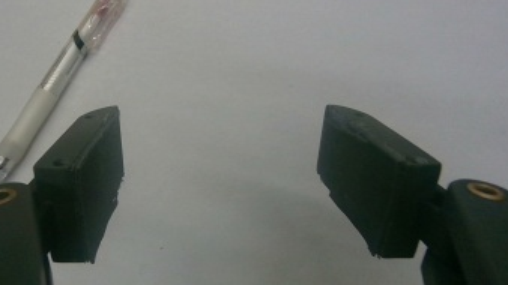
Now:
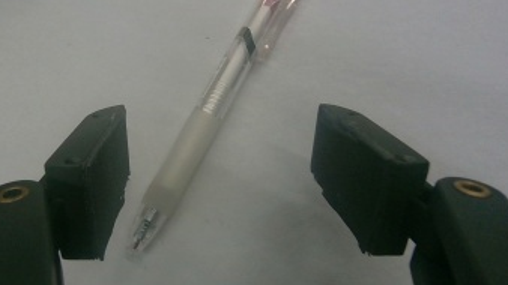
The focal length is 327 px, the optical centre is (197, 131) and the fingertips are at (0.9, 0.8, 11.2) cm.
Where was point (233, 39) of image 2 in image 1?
[68, 40]
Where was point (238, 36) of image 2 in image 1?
[71, 37]
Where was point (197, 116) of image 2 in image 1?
[39, 93]
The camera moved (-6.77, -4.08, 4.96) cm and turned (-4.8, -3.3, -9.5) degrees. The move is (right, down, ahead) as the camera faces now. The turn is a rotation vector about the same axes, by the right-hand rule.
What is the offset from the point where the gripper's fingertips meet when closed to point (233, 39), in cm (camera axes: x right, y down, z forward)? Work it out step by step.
Match in image 1: (68, 40)
Lens distortion: small
Corrected for the turn = (68, 40) rotated by (4.8, 3.3, 9.5) degrees = (105, -7)
Parallax in x = 105 - 233 = -128 px
Pixels from centre = 105 - 197 = -92 px
Depth = (focal length * move right - pixels from centre * move ahead) / parallax = (327 * (-6.77) - (-92) * 4.96) / (-128) = (-2213.79 - (-456.32)) / (-128) = -1757.47 / (-128) = 13.7 cm
Right of the camera = (x - centre x) * depth / focal length = (233 - 197) * 13.7 / 327 = 1.5 cm
Down from the camera = (y - centre y) * depth / focal length = (39 - 131) * 13.7 / 327 = -3.9 cm
Offset = (right, down, depth) - fingertips = (1.5, -3.9, 13.7) - (0.9, 0.8, 11.2) = (0.6, -4.7, 2.5) cm
Between the fingers? no
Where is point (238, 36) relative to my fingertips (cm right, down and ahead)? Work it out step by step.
Match in image 1: (71, 37)
Lens distortion: small
Corrected for the turn = (71, 37) rotated by (4.8, 3.3, 9.5) degrees = (108, -10)
Parallax in x = 108 - 238 = -130 px
Pixels from centre = 108 - 197 = -89 px
Depth = (focal length * move right - pixels from centre * move ahead) / parallax = (327 * (-6.77) - (-89) * 4.96) / (-130) = (-2213.79 - (-441.44)) / (-130) = -1772.35 / (-130) = 13.6 cm
Right of the camera = (x - centre x) * depth / focal length = (238 - 197) * 13.6 / 327 = 1.7 cm
Down from the camera = (y - centre y) * depth / focal length = (36 - 131) * 13.6 / 327 = -4.0 cm
Offset = (right, down, depth) - fingertips = (1.7, -4.0, 13.6) - (0.9, 0.8, 11.2) = (0.8, -4.8, 2.4) cm
Between the fingers? no
